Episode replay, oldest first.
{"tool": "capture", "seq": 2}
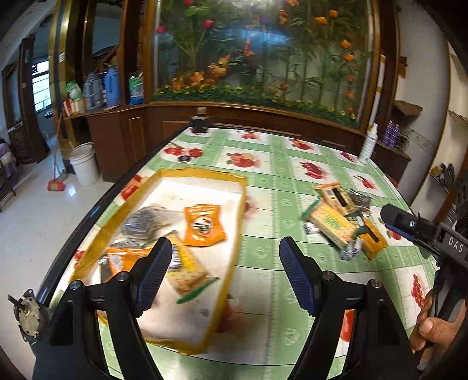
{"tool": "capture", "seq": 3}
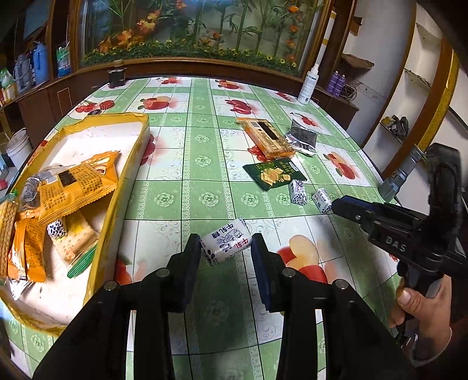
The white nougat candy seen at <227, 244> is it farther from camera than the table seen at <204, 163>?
no
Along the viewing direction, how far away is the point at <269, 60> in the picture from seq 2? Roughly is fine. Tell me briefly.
1.03m.
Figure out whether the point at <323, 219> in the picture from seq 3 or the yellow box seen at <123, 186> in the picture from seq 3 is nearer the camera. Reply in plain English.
Going with the yellow box seen at <123, 186> in the picture from seq 3.
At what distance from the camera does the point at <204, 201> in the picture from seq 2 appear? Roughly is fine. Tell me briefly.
Approximately 0.34m.
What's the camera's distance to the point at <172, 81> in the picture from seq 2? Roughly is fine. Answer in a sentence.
The depth is 1.19m.
